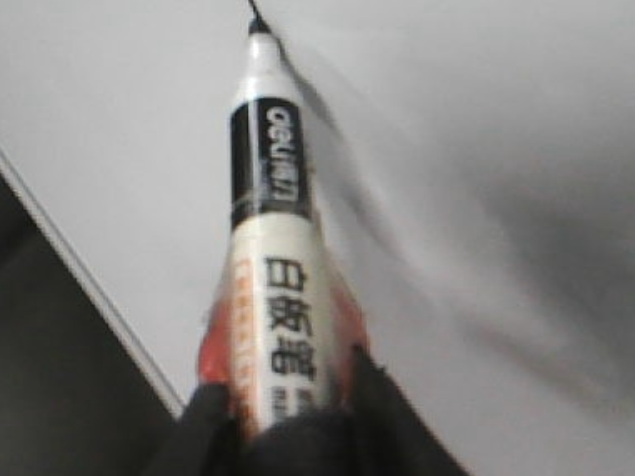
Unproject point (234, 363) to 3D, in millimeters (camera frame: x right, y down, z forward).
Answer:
(-12, 18, 119)

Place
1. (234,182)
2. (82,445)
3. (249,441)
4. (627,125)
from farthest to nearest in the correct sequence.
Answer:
(82,445) > (234,182) > (627,125) > (249,441)

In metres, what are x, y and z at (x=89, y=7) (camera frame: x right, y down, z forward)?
(-0.070, -0.071, 0.249)

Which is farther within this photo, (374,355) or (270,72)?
(374,355)

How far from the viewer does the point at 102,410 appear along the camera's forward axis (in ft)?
3.67

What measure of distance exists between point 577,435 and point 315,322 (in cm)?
6.7

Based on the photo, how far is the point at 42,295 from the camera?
120.0 cm

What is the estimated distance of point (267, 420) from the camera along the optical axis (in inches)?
3.96

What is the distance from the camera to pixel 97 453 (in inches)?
43.32

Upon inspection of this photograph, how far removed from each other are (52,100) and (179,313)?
0.10 m

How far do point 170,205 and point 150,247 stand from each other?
3.9cm

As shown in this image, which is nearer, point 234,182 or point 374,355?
point 234,182

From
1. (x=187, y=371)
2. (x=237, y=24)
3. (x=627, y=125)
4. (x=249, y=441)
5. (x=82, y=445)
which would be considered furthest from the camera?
(x=82, y=445)

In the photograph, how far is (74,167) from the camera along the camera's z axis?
0.33 m

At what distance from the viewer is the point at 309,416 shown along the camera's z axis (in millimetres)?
101

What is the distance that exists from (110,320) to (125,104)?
15.0 centimetres

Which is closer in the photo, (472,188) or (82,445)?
(472,188)

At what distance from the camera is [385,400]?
0.343 ft

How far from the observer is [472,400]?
18.2 centimetres

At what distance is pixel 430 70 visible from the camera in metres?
0.15

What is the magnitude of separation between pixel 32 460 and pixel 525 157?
1.12m

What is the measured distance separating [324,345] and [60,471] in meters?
1.08

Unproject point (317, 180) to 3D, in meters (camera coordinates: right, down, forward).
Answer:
(0.000, -0.013, 0.191)
